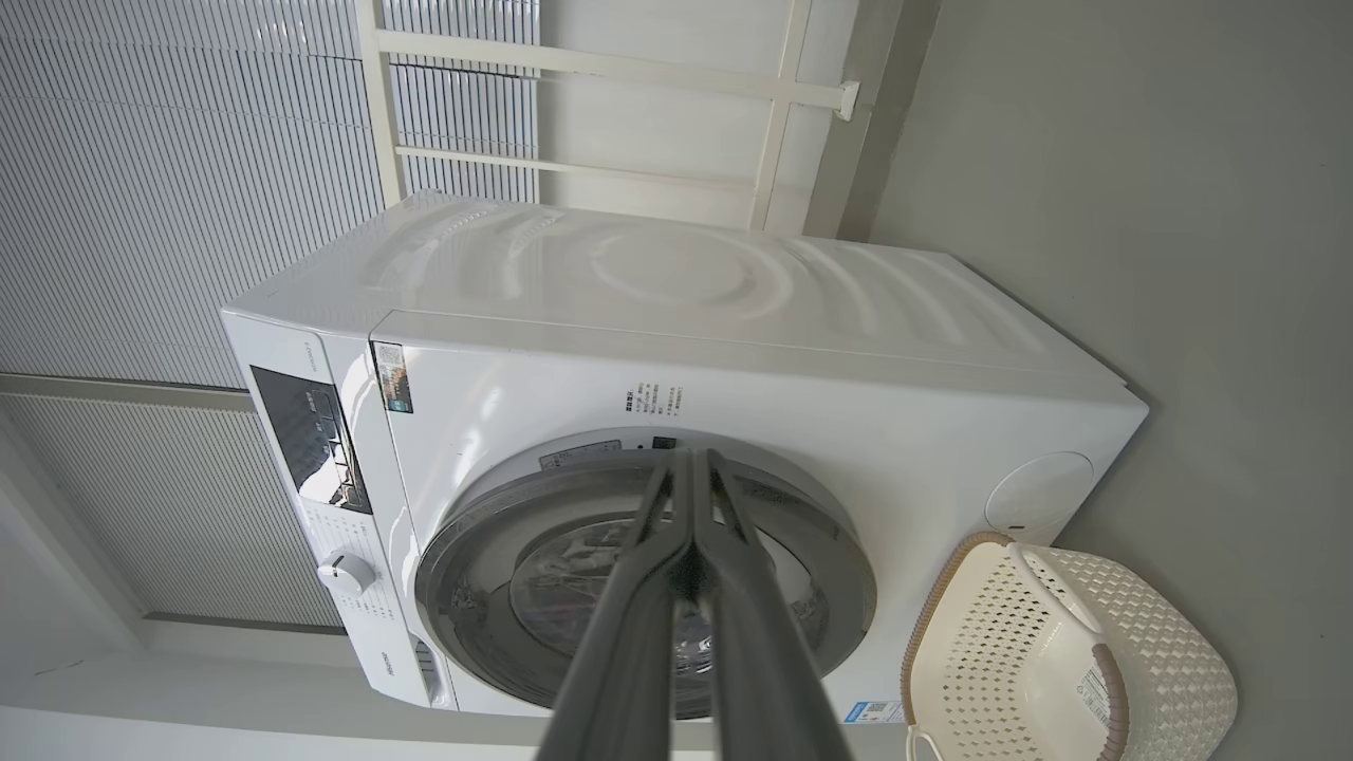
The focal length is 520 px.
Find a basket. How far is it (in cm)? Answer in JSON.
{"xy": [1059, 667], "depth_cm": 55.2}
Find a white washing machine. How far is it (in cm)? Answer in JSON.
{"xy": [495, 347], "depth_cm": 40.8}
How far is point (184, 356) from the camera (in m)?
1.411
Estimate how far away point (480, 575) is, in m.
0.511
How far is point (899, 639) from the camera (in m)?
0.623
